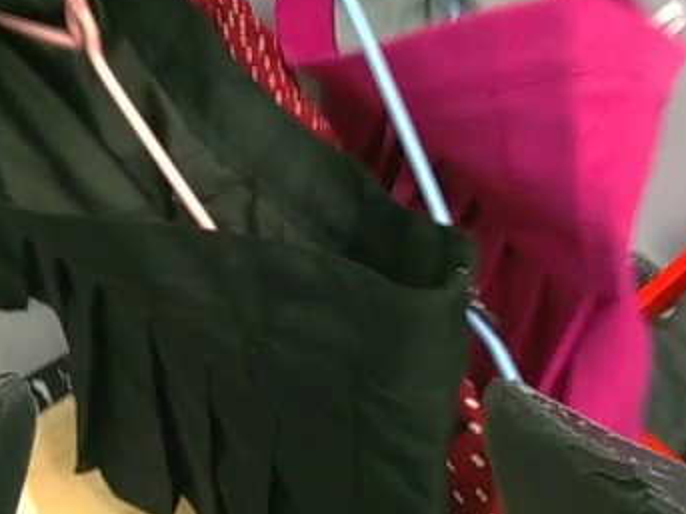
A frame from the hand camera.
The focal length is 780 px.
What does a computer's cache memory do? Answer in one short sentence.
It keeps frequently used data close to the processor so it can be reached faster.
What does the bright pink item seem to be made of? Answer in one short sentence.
It seems to be made of fabric.
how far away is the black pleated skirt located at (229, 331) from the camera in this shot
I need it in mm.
263
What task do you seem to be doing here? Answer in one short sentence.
I seem to be handling clothes on hangers.
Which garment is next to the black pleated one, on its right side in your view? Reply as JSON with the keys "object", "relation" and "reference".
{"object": "bright pink garment", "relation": "next to", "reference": "black pleated garment"}
